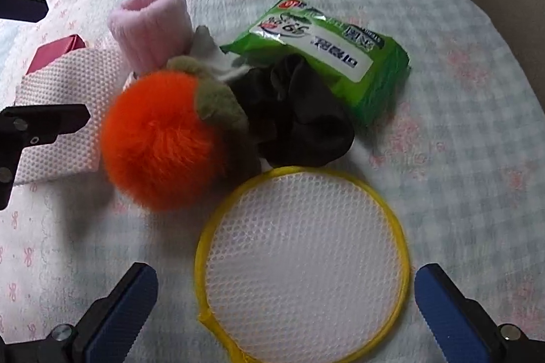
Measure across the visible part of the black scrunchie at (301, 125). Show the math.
True size ≈ 4.4 cm
Edge pixels: (251, 133), (334, 95)
Apparent size = √((334 - 251)² + (133 - 95)²) = 91 px
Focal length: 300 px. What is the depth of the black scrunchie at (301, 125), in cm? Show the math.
Distance from the camera = focal length · true size / apparent size = 300 · 4.4 / 91 = 14.5 cm
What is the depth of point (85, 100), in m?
0.160
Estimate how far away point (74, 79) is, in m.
0.159
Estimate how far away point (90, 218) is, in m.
0.169
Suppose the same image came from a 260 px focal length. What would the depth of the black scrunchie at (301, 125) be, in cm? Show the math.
Distance from the camera = focal length · true size / apparent size = 260 · 4.4 / 91 = 12.6 cm
